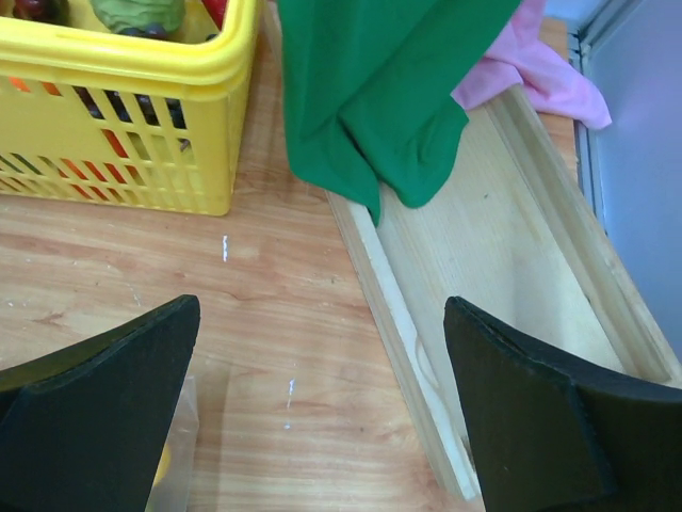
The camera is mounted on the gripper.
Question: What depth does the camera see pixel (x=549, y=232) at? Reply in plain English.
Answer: Pixel (x=549, y=232) sits 17.7 inches from the camera.

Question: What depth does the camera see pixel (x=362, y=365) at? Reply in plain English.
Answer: Pixel (x=362, y=365) sits 15.0 inches from the camera.

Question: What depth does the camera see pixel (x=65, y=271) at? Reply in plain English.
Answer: Pixel (x=65, y=271) sits 14.6 inches from the camera.

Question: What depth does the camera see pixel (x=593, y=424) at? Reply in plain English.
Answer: Pixel (x=593, y=424) sits 2.5 inches from the camera.

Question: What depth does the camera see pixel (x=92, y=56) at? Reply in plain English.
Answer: Pixel (x=92, y=56) sits 6.8 inches from the camera.

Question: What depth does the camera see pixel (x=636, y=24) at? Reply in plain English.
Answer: Pixel (x=636, y=24) sits 20.6 inches from the camera.

